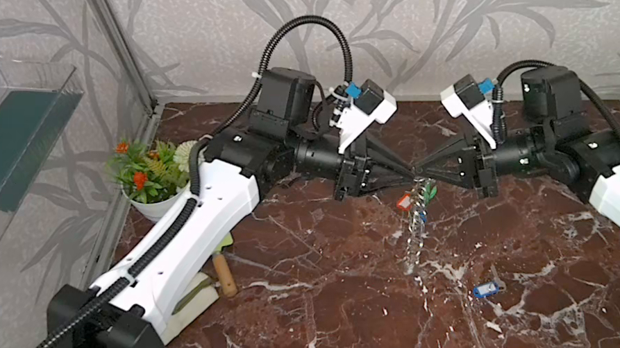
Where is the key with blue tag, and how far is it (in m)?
(491, 288), 0.927 m
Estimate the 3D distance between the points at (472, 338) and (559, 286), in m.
0.20
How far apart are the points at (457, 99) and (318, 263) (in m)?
0.49
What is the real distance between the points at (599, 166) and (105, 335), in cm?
52.7
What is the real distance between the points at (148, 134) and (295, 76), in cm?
74.2
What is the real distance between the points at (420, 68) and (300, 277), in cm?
56.9
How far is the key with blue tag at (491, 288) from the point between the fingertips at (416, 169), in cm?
36.2
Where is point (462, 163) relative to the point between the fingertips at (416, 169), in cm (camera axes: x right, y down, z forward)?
5.8, -0.8, -2.1
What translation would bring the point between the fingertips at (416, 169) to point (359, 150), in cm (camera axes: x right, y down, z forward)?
-7.6, -2.7, -4.6
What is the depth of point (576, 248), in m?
0.99
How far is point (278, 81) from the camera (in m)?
0.60
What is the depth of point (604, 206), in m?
0.56
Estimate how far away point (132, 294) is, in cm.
44.3
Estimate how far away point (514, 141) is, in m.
0.65
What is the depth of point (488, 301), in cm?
91.7
